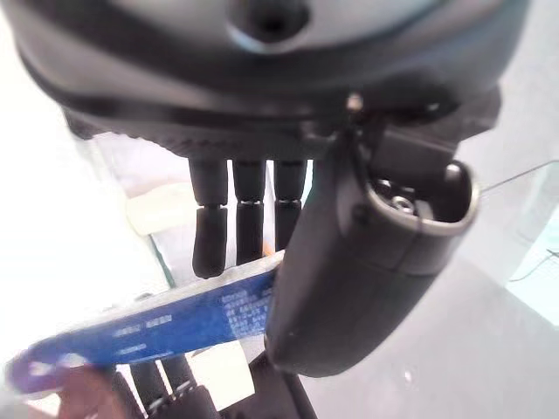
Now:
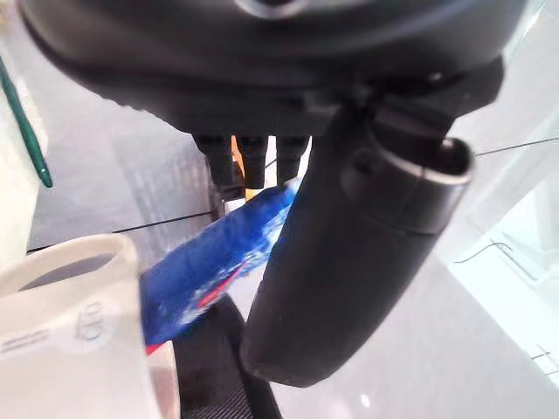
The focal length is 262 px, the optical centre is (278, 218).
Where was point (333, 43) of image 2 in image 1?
on the gripper
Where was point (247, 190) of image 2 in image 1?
moved
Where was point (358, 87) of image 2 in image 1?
on the gripper
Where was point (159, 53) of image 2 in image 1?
on the gripper
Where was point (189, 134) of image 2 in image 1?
moved
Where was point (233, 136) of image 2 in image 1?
on the gripper
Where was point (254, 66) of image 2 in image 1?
on the gripper
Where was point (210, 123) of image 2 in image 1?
on the gripper
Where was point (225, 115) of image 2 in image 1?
on the gripper
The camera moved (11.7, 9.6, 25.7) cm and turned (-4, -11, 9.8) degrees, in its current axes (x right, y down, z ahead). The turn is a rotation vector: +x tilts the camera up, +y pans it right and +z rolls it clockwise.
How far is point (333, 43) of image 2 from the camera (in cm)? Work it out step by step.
Same point in image 1: it moves with the camera, so can't triangulate
Depth by eye ≈ 4.5 cm
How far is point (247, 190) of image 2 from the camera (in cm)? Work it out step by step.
Same point in image 1: it moved, so can't triangulate
Depth by eye ≈ 6.6 cm
